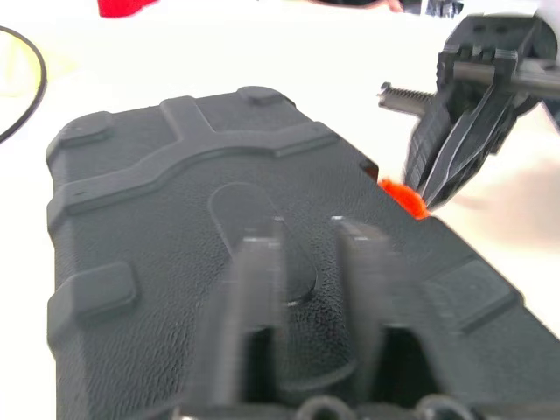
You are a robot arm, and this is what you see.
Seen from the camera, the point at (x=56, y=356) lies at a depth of 10.3 cm.
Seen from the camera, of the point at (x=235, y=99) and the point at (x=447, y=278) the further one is the point at (x=235, y=99).
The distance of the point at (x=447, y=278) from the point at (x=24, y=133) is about 29.6 cm.
